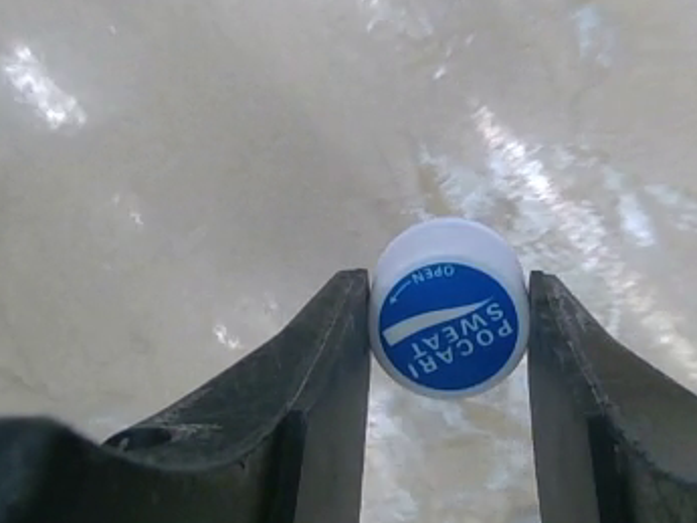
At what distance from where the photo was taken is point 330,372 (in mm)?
99

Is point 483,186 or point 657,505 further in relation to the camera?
point 483,186

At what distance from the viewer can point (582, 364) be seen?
0.096 m

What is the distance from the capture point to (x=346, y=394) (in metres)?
0.113

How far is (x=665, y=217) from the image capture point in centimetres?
28.6

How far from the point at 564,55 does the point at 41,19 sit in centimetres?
19.3

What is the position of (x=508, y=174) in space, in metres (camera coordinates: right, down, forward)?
(0.059, -0.032, 0.290)

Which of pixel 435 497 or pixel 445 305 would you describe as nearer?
pixel 445 305

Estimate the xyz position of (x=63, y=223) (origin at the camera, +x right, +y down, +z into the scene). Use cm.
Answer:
(-10.3, -1.5, 30.7)

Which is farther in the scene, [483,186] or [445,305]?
[483,186]

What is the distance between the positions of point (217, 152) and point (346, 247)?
0.193 ft

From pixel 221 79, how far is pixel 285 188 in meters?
0.047

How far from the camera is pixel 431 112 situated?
29.0 centimetres

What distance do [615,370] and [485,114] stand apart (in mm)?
207

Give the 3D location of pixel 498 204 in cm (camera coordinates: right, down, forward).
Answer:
(5.6, -2.1, 29.1)

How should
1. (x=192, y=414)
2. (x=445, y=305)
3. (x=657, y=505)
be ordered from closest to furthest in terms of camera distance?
(x=657, y=505) → (x=192, y=414) → (x=445, y=305)

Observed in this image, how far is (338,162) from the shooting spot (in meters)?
0.295

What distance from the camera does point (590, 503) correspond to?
0.079 metres

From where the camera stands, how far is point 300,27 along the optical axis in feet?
0.957

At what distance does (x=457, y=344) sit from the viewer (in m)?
0.138

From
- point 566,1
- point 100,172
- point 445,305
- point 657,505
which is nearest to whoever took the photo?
point 657,505

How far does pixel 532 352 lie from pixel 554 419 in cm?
3.0

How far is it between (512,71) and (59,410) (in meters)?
0.209
